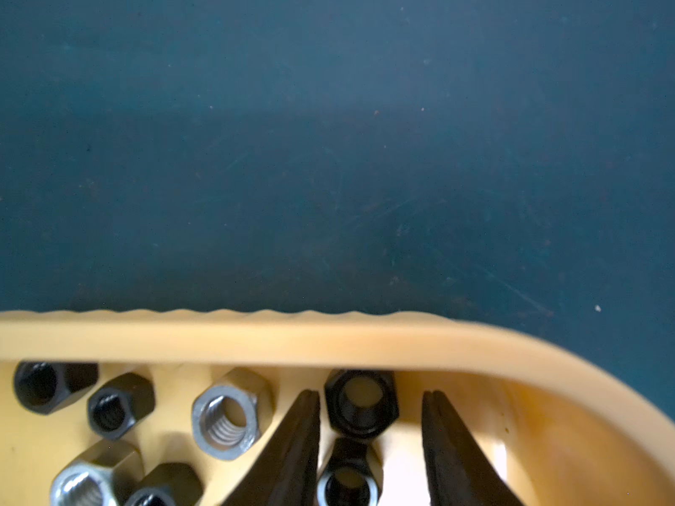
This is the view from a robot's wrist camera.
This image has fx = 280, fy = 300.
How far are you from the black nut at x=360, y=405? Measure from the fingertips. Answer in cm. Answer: 0.6 centimetres
